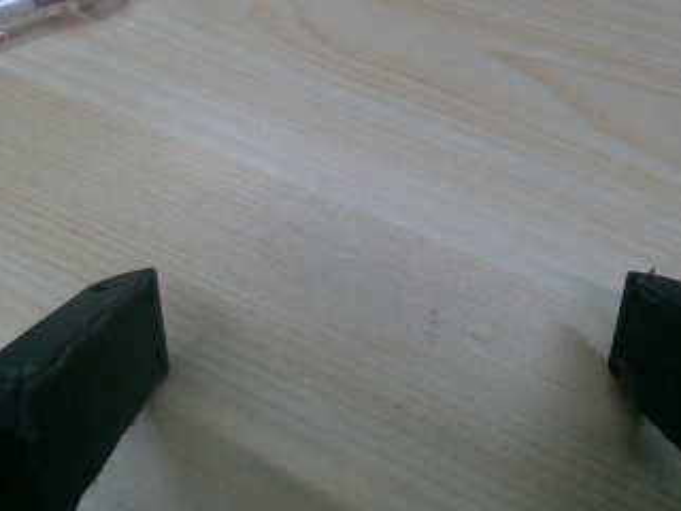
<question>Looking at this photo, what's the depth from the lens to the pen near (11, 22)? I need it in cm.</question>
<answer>14.0 centimeters.</answer>
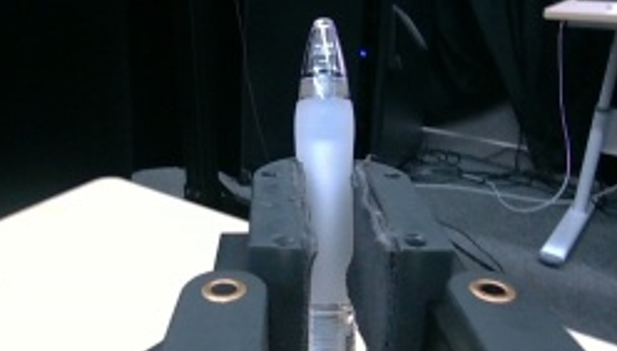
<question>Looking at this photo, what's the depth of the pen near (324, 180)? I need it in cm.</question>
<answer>10.4 centimeters.</answer>
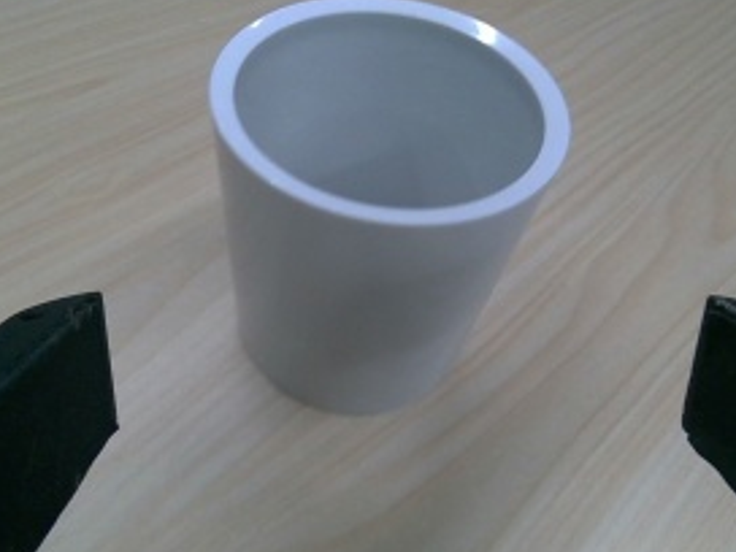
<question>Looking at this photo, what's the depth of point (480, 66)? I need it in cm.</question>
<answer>16.6 centimeters.</answer>
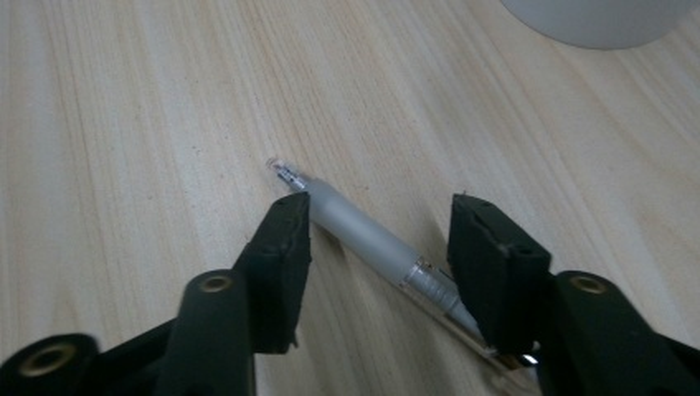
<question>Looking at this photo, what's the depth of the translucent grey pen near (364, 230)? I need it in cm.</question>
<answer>10.6 centimeters.</answer>
